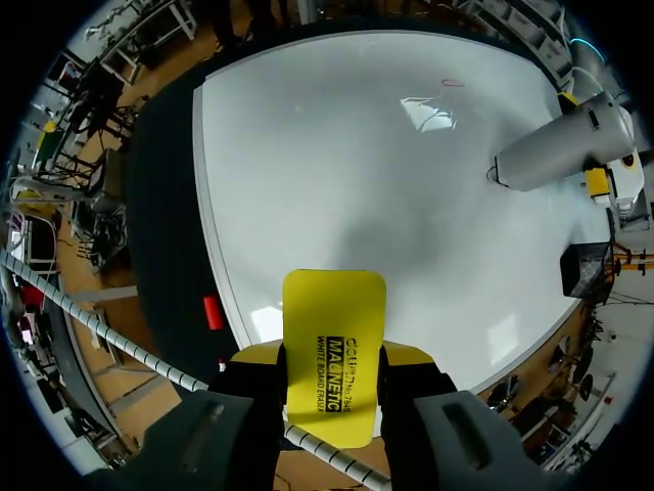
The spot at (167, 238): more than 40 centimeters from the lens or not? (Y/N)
N

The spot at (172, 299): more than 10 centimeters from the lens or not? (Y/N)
Y

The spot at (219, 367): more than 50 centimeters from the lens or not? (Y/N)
N

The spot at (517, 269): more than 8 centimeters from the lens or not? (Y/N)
Y

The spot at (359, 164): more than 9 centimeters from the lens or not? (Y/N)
Y

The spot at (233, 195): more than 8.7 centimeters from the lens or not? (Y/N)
Y

